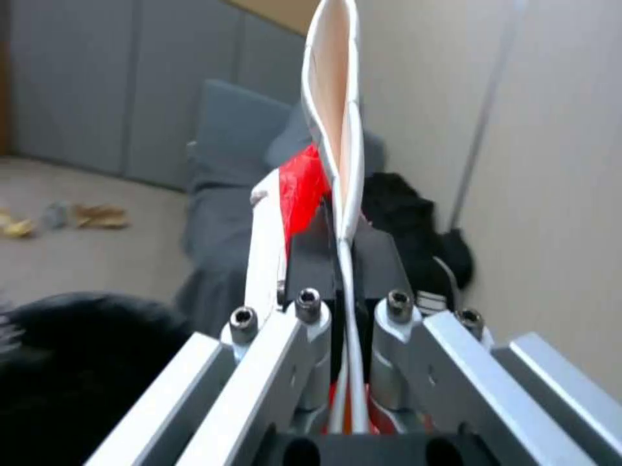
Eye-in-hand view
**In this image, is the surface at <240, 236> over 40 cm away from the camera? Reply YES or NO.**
YES

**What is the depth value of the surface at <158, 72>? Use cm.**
165 cm

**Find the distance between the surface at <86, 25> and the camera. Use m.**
1.49 m

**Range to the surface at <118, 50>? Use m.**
1.56 m

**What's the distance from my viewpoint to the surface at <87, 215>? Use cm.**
128 cm

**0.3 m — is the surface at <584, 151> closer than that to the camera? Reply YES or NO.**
NO

